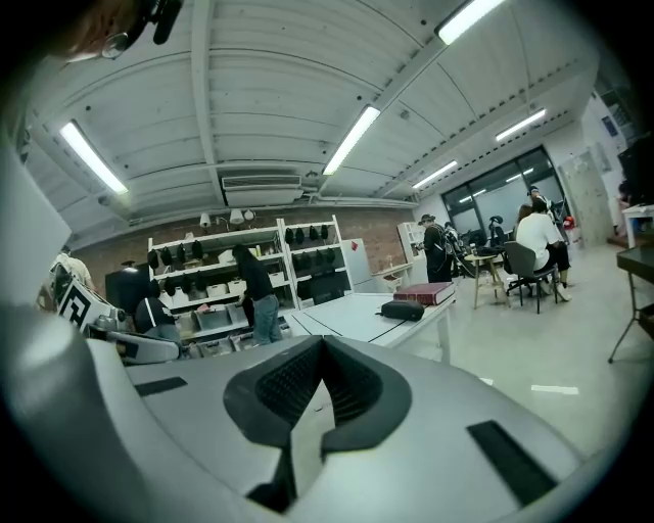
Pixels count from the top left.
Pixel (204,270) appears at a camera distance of 6 ft.
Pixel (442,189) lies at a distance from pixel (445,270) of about 12 ft.
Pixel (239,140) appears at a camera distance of 5 ft.
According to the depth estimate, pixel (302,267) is 8 ft from the camera.
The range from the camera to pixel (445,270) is 7 ft.
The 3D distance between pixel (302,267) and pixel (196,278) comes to 5 ft.
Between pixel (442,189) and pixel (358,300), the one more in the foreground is pixel (358,300).
